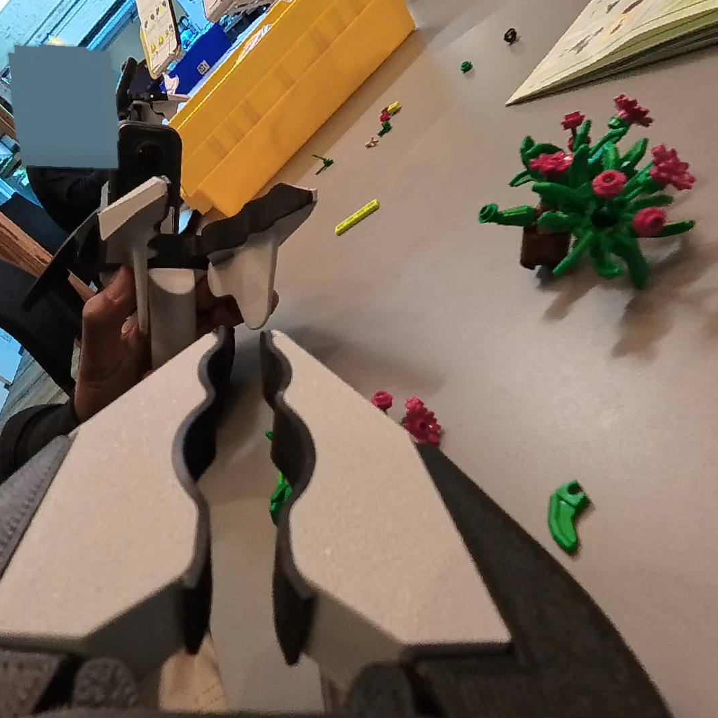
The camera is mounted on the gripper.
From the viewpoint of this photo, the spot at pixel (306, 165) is 53 cm away.
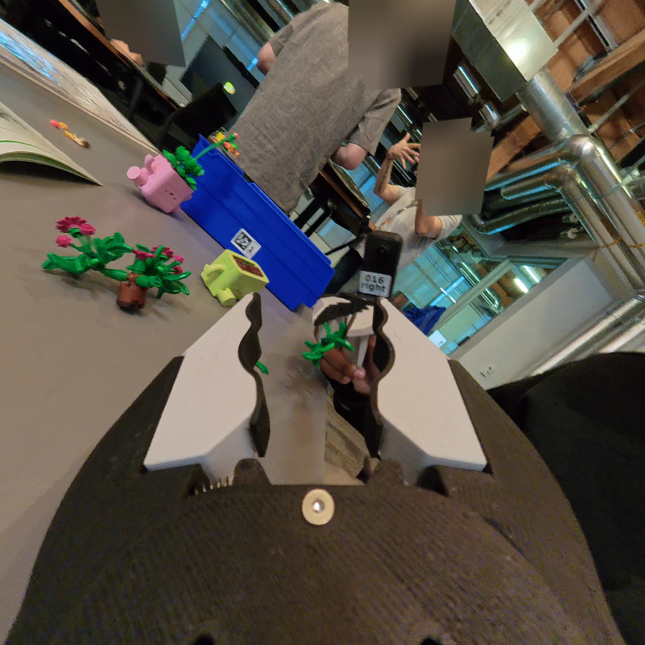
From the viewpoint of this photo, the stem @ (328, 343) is 23 cm away.
